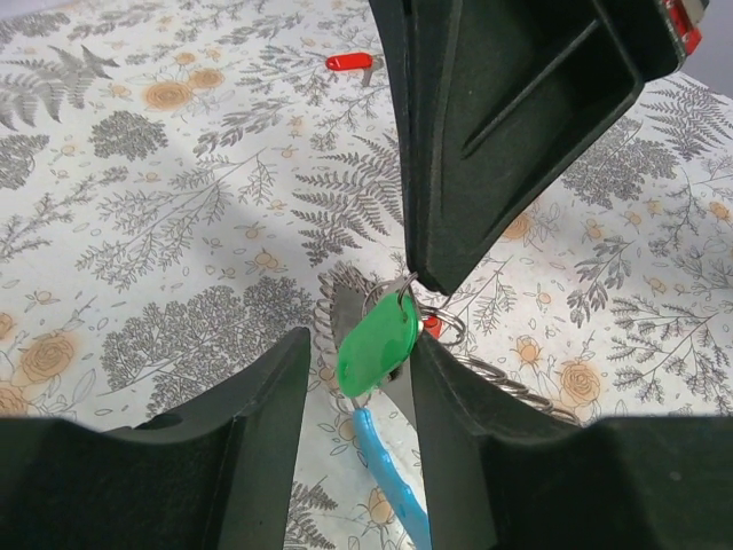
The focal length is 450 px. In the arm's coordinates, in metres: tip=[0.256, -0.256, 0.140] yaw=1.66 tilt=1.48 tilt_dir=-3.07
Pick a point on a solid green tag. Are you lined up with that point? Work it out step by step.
Solid green tag: pixel (378, 346)
Going straight down, the gripper lands at: (357, 336)
Offset right in the picture: about 0.005 m
Offset up in the picture: about -0.009 m
Picture right, in the arm's axes = (cos(yaw), sin(yaw)) = (cos(1.66), sin(1.66)) = (-0.089, 0.996)
Picture up, in the arm's axes = (-sin(yaw), cos(yaw)) = (-0.996, -0.089)
Move = offset right * picture right + offset up * picture up = 0.005 * (-0.089, 0.996) + (-0.009) * (-0.996, -0.089) = (0.009, 0.006) m
Goal = tip + move = (0.256, -0.256) + (0.009, 0.006) = (0.265, -0.250) m
Distance to move = sqrt(0.009^2 + 0.006^2) = 0.011 m
Lined up (within 0.02 m)? 0.011 < 0.02, so yes
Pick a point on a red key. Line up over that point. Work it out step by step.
Red key: pixel (347, 62)
Going straight down, the gripper lands at: (357, 336)
Offset right in the picture: about -0.001 m
Offset up in the picture: about 0.372 m
Picture right, in the arm's axes = (cos(yaw), sin(yaw)) = (cos(1.66), sin(1.66)) = (-0.089, 0.996)
Picture up, in the arm's axes = (-sin(yaw), cos(yaw)) = (-0.996, -0.089)
Move = offset right * picture right + offset up * picture up = -0.001 * (-0.089, 0.996) + 0.372 * (-0.996, -0.089) = (-0.370, -0.034) m
Goal = tip + move = (0.256, -0.256) + (-0.370, -0.034) = (-0.114, -0.290) m
Distance to move = sqrt((-0.370)^2 + (-0.034)^2) = 0.372 m
Lined up before moving (within 0.02 m)? 0.372 >= 0.02, so no
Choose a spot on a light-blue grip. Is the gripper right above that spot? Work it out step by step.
Light-blue grip: pixel (410, 515)
Going straight down, the gripper lands at: (357, 336)
Offset right in the picture: about 0.041 m
Offset up in the picture: about -0.040 m
Picture right, in the arm's axes = (cos(yaw), sin(yaw)) = (cos(1.66), sin(1.66)) = (-0.089, 0.996)
Picture up, in the arm's axes = (-sin(yaw), cos(yaw)) = (-0.996, -0.089)
Move = offset right * picture right + offset up * picture up = 0.041 * (-0.089, 0.996) + (-0.040) * (-0.996, -0.089) = (0.036, 0.044) m
Goal = tip + move = (0.256, -0.256) + (0.036, 0.044) = (0.292, -0.212) m
Distance to move = sqrt(0.036^2 + 0.044^2) = 0.057 m
Lined up (within 0.02 m)? 0.057 >= 0.02, so no
